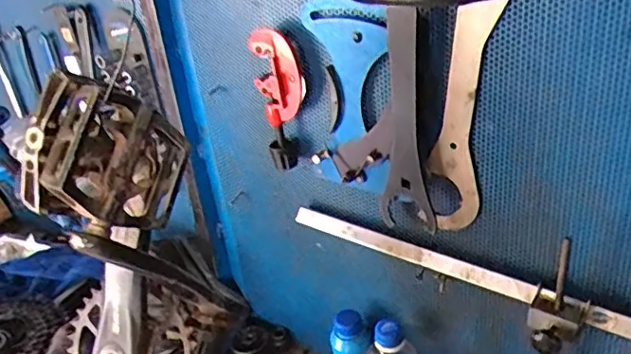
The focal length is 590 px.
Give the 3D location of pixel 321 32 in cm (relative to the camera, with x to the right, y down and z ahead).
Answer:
(0.6, -13.6, 55.7)

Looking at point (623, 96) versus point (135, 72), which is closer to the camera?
point (623, 96)

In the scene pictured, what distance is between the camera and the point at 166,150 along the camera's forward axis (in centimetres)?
46.4

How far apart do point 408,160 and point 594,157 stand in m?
0.155

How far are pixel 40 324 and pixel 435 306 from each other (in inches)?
20.63

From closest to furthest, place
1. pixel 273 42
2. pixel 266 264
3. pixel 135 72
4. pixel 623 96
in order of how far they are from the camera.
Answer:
pixel 623 96 → pixel 273 42 → pixel 135 72 → pixel 266 264

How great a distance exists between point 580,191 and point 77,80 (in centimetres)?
41.1

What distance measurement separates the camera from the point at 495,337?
0.619 metres

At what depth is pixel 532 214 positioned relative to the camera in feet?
1.744

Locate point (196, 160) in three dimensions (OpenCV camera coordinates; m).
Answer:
(-0.150, -0.021, 0.747)

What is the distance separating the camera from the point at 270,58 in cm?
58.6

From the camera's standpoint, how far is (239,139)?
2.401ft

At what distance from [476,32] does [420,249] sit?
0.224 meters

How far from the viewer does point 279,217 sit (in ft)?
2.420

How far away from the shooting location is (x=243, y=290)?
0.876 m

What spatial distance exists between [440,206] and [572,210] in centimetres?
11.8

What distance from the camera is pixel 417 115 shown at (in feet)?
1.767

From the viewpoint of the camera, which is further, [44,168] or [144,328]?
[144,328]

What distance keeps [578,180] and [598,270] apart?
0.268 feet

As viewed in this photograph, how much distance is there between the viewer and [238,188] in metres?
0.762

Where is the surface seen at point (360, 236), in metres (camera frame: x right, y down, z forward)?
(0.048, 0.064, 0.634)

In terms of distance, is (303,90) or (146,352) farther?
(303,90)

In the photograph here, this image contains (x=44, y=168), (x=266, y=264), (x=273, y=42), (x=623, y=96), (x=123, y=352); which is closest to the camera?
(x=44, y=168)
